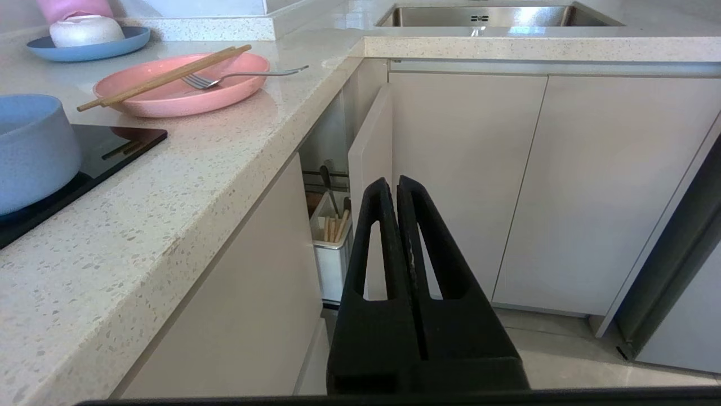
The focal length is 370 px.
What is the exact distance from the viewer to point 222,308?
13.49 inches

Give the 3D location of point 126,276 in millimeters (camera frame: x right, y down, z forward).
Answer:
(-128, 38, 203)

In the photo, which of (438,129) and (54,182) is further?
(438,129)

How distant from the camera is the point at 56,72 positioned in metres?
0.580

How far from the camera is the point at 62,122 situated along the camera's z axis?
25.6 centimetres

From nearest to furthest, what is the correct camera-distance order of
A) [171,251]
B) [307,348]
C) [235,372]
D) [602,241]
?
[171,251]
[235,372]
[307,348]
[602,241]

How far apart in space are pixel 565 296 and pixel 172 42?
116.7 cm

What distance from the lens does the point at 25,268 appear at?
20.9 centimetres

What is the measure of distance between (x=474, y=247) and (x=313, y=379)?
549 mm

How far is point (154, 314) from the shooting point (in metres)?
0.216

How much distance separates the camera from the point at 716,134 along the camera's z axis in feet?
2.321

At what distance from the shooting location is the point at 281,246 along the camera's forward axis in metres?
0.472

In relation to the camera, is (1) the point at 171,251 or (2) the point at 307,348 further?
(2) the point at 307,348

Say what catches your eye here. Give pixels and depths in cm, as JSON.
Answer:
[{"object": "dish rack", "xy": [332, 248], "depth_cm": 63.9}]

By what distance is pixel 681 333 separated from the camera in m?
0.905

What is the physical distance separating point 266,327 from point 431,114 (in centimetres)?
56.4

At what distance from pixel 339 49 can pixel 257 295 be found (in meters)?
0.453

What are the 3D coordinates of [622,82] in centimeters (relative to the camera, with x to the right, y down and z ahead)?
(49.9, -23.5, 68.7)
